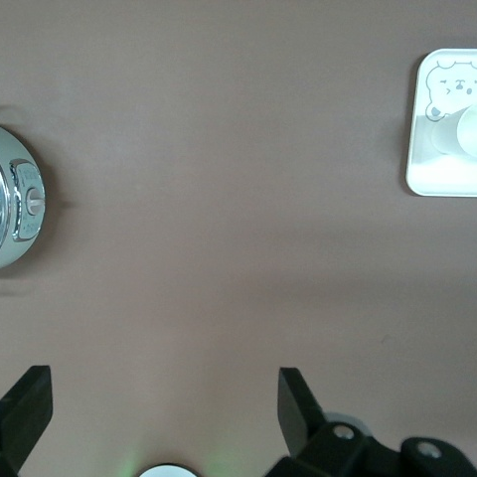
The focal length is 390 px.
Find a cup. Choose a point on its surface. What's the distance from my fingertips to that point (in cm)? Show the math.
Where the fingertips would meet: at (164, 388), depth: about 16.4 cm
Cup: at (471, 133), depth: about 51.8 cm
Ahead = object depth - fingertip depth = 51.8 - 16.4 = 35.4 cm
Right of the fingertips: about 39.4 cm
Down from the fingertips: about -21.1 cm
Straight-line distance = sqrt(ahead^2 + right^2 + down^2) = sqrt(35.4^2 + 39.4^2 + (-21.1)^2) = 57.0 cm
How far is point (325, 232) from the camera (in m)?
0.641
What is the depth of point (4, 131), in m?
0.595
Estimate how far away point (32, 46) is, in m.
0.613
